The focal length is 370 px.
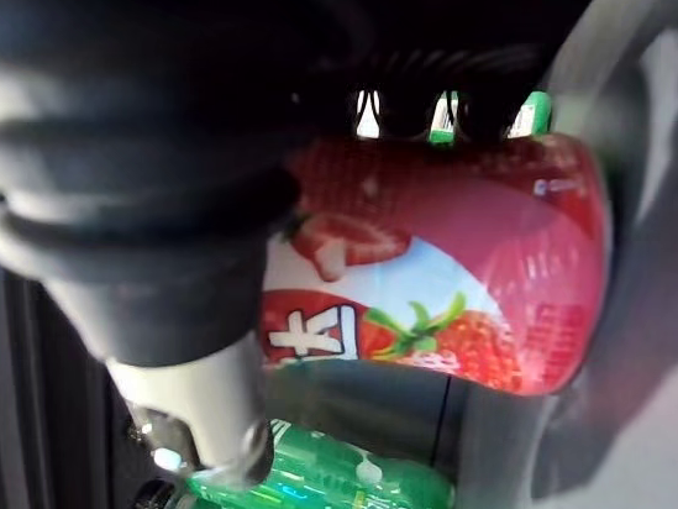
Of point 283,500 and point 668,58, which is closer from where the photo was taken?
point 668,58

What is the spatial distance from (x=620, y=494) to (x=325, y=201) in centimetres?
7.5

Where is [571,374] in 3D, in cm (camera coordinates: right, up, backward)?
(5.1, -2.7, -8.2)

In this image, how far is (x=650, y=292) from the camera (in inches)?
2.40

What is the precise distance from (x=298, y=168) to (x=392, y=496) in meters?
0.253

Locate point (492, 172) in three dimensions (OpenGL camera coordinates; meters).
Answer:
(0.033, 0.018, -0.083)

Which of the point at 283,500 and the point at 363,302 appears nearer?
the point at 363,302

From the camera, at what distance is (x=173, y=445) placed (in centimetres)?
7.4

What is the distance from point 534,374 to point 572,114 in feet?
0.318

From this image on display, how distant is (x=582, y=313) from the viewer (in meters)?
0.076

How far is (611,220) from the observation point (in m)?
0.079

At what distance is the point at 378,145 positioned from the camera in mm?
90

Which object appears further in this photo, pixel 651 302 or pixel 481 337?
pixel 481 337

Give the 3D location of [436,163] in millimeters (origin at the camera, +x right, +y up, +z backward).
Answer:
(22, 20, -86)

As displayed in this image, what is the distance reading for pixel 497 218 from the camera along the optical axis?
80 millimetres

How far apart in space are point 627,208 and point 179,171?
8.1cm

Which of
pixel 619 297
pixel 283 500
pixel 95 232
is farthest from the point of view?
pixel 283 500

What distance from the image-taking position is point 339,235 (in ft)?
0.274

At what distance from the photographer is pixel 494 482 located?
161 millimetres

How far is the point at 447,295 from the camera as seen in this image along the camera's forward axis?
82 mm

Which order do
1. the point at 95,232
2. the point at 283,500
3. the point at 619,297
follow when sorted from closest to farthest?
the point at 95,232, the point at 619,297, the point at 283,500
